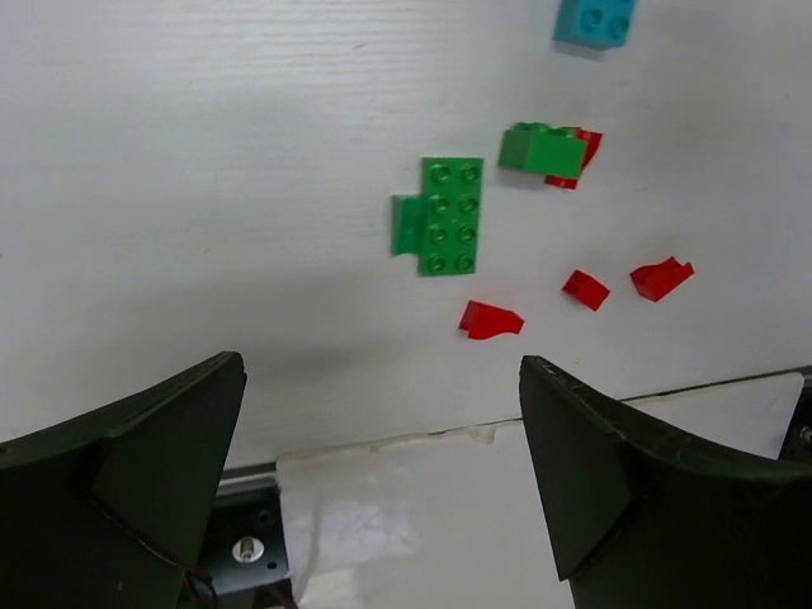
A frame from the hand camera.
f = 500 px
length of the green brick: 4 cm
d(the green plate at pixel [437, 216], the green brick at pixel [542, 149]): 6 cm
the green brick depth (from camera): 24 cm
